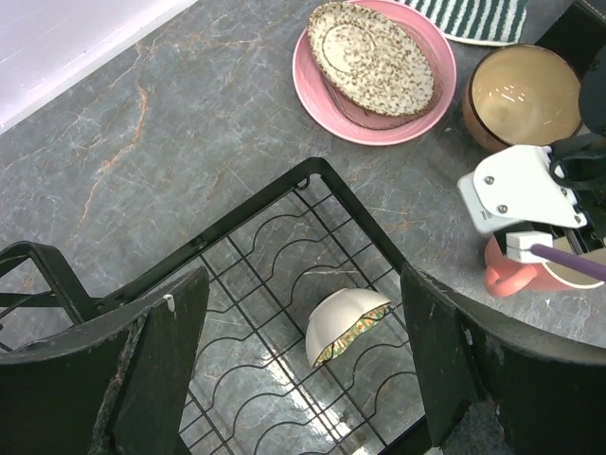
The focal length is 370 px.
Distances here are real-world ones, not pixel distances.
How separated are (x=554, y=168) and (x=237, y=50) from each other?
15.64 inches

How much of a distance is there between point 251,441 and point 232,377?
67 millimetres

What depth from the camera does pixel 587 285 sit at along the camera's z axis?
0.315m

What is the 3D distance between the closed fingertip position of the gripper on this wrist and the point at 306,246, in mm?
281

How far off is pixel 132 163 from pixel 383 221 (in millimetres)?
310

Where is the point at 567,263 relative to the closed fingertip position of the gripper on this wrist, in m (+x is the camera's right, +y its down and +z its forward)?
(0.135, -0.001, 0.039)

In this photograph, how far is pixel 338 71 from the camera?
1.457 feet

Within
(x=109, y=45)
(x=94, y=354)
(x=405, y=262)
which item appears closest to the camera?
(x=94, y=354)

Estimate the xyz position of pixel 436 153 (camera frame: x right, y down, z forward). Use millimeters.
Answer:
(159, -93, 456)

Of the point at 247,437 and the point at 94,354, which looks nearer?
the point at 94,354

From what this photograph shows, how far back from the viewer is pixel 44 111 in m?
0.458

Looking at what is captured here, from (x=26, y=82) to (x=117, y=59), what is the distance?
10.9 centimetres

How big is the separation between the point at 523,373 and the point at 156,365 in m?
0.086

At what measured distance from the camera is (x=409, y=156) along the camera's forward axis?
0.454 metres

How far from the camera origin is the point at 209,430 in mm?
386

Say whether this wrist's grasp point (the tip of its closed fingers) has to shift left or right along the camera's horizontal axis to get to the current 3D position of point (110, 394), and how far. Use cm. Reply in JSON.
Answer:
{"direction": "left", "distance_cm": 3.9}

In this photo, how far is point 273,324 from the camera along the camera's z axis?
1.334 ft

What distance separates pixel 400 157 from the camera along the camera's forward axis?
1.490 ft

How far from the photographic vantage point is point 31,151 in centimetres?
44.8

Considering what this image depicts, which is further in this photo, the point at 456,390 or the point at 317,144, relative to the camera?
the point at 317,144

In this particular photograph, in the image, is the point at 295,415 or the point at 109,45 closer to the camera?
the point at 295,415

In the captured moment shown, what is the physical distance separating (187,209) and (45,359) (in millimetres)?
392

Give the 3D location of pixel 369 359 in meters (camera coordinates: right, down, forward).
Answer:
(0.067, 0.143, 0.407)

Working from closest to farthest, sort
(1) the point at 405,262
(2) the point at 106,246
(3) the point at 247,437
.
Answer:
(1) the point at 405,262
(3) the point at 247,437
(2) the point at 106,246

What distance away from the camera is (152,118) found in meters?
0.459

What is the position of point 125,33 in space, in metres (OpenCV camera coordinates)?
(-0.238, -0.254, 0.477)

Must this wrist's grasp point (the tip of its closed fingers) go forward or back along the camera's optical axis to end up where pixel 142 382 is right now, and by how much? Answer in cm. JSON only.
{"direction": "back", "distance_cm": 5.9}
